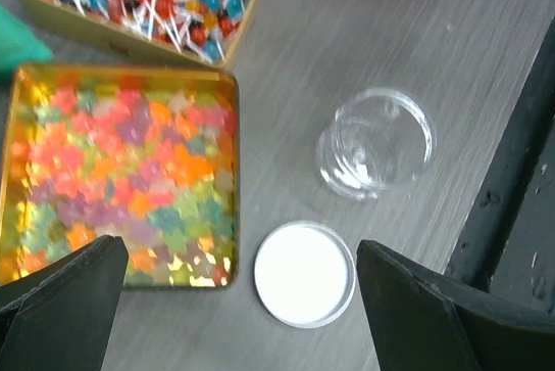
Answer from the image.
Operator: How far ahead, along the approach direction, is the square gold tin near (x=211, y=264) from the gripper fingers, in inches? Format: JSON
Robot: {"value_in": 3.3}
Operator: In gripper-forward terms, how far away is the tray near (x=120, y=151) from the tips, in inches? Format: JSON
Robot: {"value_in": 6.4}
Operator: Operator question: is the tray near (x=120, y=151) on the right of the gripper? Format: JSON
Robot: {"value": false}
